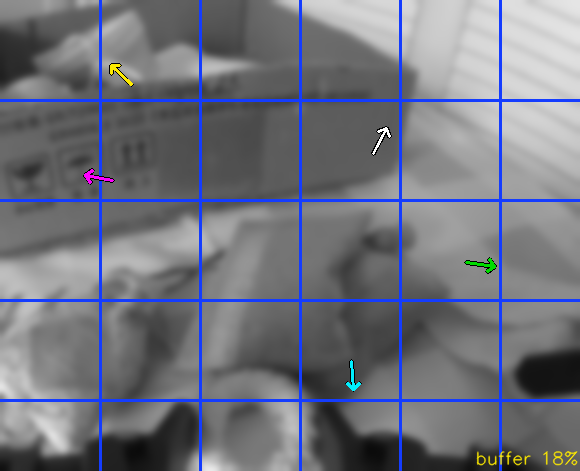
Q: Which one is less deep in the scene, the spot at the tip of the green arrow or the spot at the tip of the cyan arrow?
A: the spot at the tip of the cyan arrow
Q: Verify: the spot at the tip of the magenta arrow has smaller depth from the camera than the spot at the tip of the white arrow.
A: yes
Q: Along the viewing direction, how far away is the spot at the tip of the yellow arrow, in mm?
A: 268 mm
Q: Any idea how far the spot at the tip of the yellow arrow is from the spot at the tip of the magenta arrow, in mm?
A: 103 mm
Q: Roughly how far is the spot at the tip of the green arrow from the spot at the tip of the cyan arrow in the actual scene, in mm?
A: 127 mm
